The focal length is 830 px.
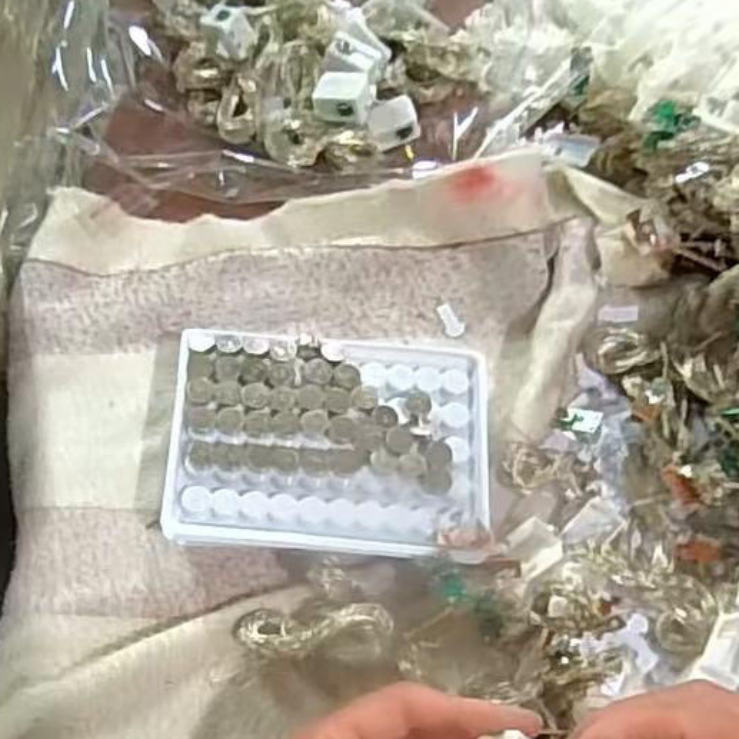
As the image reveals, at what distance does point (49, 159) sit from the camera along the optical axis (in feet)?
1.439

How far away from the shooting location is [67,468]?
13.72 inches

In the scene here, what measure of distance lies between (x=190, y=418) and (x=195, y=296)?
79 mm

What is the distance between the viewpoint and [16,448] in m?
0.363

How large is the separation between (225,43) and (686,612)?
341mm

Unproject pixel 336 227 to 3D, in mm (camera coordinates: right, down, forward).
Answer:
(-21, -65, 437)

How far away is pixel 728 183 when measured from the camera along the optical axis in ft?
1.291

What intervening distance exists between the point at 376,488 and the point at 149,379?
119mm

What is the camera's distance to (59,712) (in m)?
0.289

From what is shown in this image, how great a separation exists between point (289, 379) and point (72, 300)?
0.116m

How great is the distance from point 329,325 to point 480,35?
20.1cm

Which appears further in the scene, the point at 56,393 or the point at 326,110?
the point at 326,110

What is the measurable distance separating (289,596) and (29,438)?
141 mm

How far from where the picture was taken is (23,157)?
1.438 ft

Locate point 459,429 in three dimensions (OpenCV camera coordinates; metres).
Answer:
(0.035, 0.029, 0.362)

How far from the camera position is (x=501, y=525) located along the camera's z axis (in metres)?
0.369

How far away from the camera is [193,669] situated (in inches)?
12.22

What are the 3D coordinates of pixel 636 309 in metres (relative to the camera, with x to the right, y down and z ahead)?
(0.117, -0.021, 0.422)

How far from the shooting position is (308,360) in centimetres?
36.2
